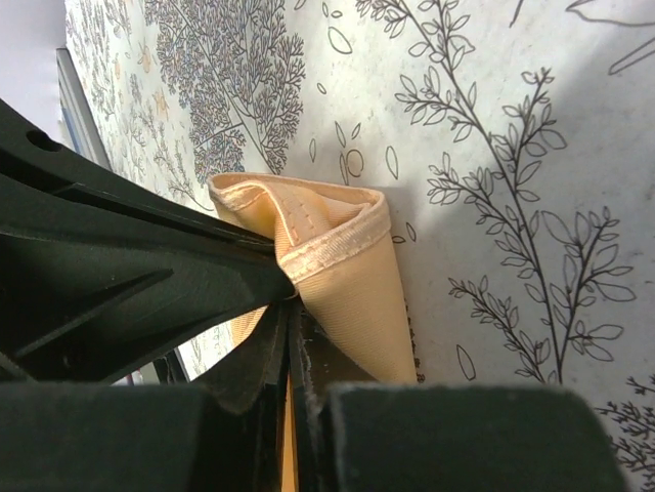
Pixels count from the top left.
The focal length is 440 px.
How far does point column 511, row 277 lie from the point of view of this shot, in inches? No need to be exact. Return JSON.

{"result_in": 4}

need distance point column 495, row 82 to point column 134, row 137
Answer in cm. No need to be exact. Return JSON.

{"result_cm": 27}

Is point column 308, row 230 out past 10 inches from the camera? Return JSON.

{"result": false}

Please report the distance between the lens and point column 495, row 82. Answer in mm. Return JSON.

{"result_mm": 87}

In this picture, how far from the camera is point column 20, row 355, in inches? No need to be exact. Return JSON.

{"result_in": 5}

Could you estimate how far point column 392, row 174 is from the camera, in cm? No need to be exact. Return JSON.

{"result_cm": 11}

